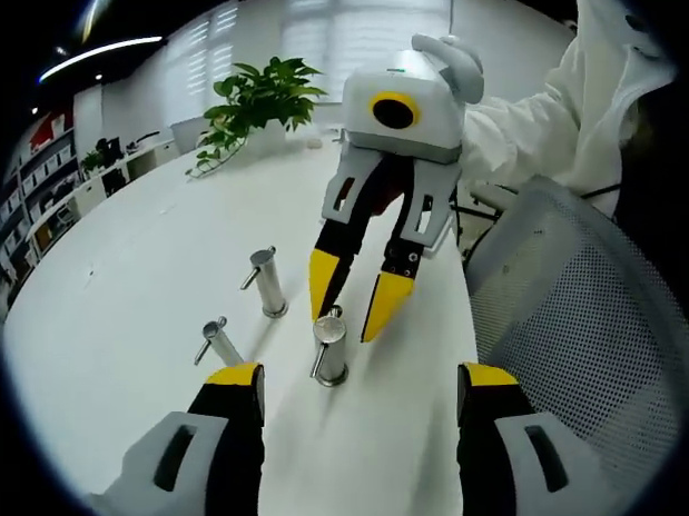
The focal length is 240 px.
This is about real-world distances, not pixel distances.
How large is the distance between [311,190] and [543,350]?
461mm

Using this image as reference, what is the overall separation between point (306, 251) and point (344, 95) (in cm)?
21.2

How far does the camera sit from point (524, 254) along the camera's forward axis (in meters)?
0.204

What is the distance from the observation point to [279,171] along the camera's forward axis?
574 mm

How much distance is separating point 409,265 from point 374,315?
3.7 cm

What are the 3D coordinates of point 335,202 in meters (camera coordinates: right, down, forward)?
(-0.006, -0.038, 0.158)

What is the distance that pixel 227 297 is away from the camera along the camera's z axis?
0.755 feet

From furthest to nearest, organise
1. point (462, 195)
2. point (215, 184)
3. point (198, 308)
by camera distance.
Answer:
1. point (462, 195)
2. point (215, 184)
3. point (198, 308)

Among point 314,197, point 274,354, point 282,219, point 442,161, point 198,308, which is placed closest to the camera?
point 442,161

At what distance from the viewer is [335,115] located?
2.063 metres

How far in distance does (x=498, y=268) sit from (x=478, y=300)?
4.7 cm

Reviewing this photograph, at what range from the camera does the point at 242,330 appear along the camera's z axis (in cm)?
19.8

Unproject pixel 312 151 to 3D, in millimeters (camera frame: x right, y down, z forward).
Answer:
(-118, -378, 774)

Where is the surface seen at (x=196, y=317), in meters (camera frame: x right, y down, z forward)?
(-0.155, 0.060, 0.204)

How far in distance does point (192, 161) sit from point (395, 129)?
992mm

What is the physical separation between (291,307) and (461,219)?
2.185 meters

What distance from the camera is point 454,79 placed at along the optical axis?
9.2 centimetres

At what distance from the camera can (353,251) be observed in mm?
160

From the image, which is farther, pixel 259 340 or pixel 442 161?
pixel 259 340

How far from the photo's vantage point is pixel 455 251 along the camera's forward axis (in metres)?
0.312

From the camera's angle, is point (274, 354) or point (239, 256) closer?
point (274, 354)

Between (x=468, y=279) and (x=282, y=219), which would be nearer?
(x=468, y=279)

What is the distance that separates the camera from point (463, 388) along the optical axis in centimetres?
8.0
